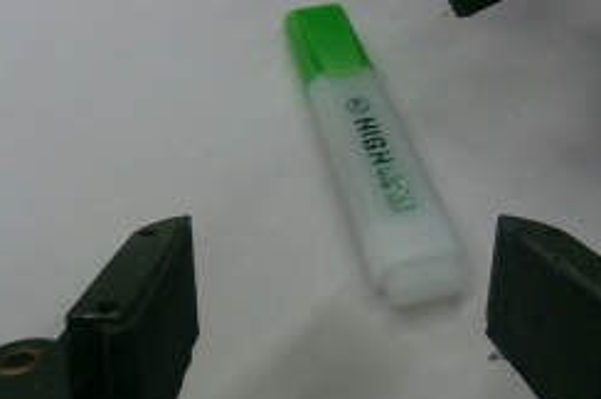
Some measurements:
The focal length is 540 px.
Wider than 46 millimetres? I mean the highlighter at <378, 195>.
nope

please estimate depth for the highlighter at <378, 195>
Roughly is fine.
15 centimetres

